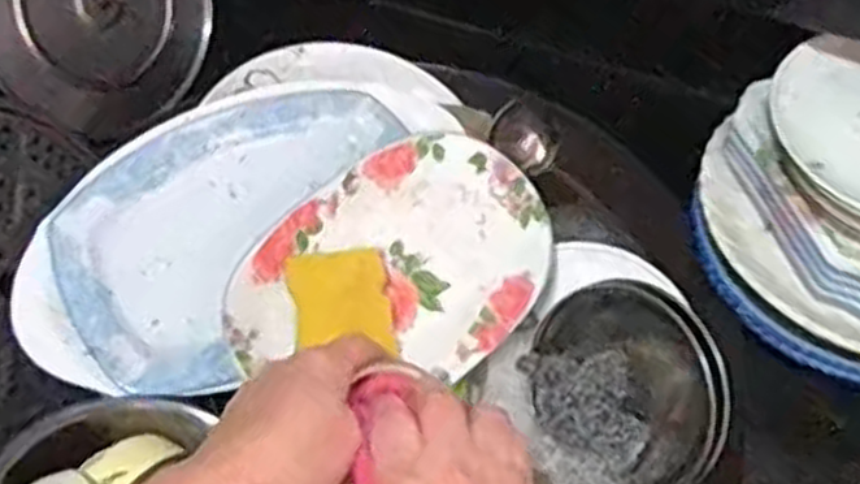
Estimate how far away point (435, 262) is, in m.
0.671
